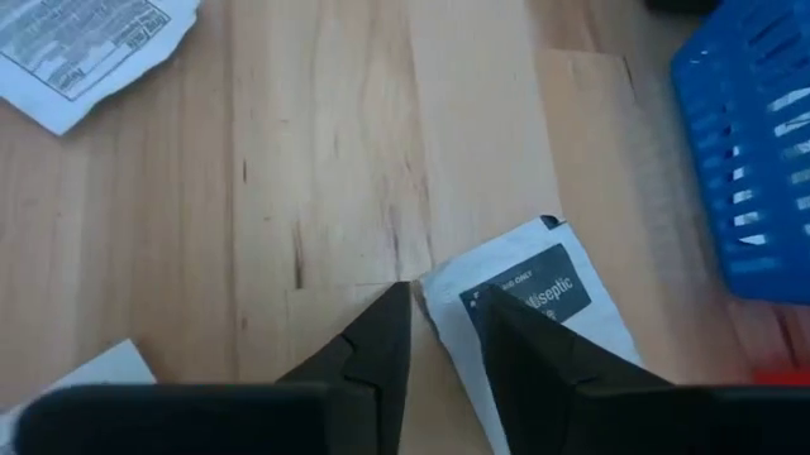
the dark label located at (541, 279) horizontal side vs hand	right
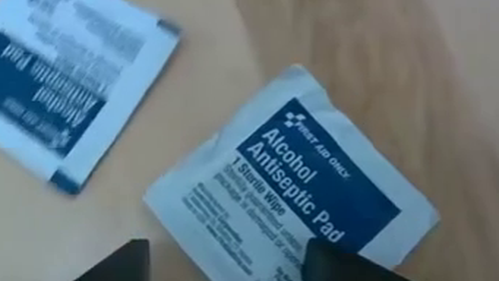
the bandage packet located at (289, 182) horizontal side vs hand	right
